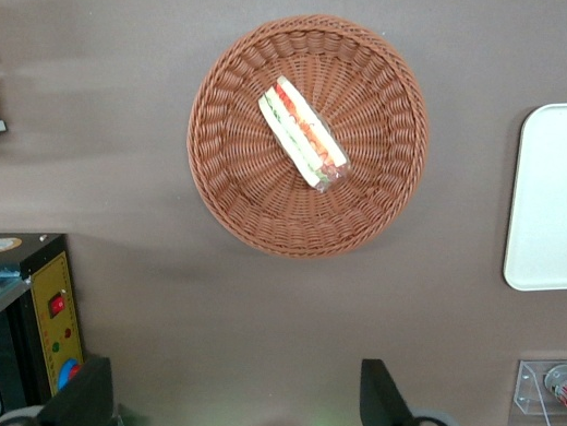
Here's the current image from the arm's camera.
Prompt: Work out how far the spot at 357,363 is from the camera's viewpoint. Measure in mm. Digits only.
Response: 666

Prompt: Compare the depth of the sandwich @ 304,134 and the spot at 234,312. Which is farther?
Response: spot at 234,312

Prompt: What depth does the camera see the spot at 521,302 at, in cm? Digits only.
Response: 64.5

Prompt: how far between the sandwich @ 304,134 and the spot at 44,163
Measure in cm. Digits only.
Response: 36.6

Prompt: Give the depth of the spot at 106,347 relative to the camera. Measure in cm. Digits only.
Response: 64.9

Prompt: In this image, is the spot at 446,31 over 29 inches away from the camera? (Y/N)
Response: N.

